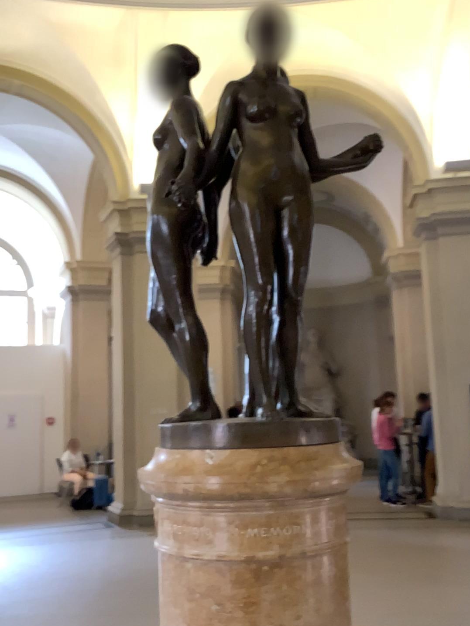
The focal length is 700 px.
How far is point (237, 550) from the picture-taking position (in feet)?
4.83

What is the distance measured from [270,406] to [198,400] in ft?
0.57

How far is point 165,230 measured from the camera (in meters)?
1.68

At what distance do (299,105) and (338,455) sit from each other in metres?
0.83

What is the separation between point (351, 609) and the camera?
99.8 inches

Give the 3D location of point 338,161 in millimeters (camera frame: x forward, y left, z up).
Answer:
(1855, -274, 399)

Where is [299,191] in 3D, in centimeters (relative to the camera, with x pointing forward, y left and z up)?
(163, -15, 28)

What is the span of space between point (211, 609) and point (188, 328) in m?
0.63

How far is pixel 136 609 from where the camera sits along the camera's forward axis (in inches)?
108

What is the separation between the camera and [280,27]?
1679 mm

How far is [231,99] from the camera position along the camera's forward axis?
1684 millimetres

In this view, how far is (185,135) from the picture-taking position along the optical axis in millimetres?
1726

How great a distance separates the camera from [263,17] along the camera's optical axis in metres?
1.68

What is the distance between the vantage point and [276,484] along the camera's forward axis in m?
1.46

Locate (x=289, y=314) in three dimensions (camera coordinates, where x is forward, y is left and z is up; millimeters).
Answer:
(1644, -128, -5)
